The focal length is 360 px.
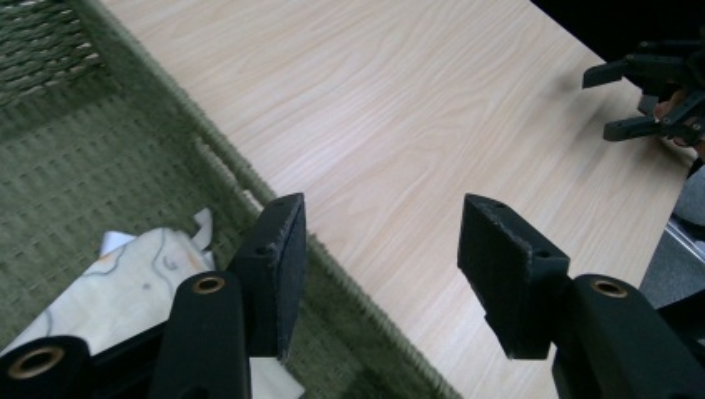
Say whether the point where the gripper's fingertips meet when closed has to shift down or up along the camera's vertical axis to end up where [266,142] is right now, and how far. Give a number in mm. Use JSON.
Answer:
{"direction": "up", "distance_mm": 58}

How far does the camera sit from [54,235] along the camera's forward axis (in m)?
0.248

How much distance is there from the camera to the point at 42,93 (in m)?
0.285

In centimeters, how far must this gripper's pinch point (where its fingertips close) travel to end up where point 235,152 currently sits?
9.7

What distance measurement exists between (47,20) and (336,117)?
8.87 inches

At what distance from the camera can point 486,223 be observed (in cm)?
8.8

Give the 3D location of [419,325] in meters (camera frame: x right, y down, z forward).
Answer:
(0.053, 0.100, 0.287)

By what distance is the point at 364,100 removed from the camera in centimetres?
36.5

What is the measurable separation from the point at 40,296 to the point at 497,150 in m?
0.403

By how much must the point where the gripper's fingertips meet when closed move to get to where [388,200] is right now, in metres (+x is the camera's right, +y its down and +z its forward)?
(0.022, -0.007, 0.213)

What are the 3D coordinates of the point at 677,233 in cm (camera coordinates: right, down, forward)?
(110.9, 11.5, 122.3)

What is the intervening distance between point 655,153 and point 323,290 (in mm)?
469

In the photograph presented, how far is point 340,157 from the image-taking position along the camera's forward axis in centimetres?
33.1

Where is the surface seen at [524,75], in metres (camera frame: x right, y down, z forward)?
(0.212, -0.153, 0.442)

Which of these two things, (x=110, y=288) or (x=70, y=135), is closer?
(x=110, y=288)

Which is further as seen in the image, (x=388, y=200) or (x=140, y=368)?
(x=388, y=200)

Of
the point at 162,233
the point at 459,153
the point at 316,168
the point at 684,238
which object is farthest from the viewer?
the point at 684,238

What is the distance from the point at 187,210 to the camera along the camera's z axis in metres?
0.273

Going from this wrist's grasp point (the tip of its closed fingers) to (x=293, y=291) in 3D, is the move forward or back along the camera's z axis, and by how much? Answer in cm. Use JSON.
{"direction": "back", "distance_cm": 2.7}

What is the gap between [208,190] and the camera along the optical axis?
0.275 m

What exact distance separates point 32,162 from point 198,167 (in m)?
0.126

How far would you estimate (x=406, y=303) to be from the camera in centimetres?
29.2

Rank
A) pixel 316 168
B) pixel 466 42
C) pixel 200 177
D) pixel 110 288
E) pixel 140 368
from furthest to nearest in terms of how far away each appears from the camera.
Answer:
pixel 466 42 → pixel 316 168 → pixel 200 177 → pixel 110 288 → pixel 140 368

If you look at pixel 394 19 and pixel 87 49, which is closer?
pixel 87 49

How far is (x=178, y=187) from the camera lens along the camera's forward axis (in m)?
0.279

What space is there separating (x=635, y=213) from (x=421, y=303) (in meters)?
0.280

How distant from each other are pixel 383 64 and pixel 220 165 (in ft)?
0.791
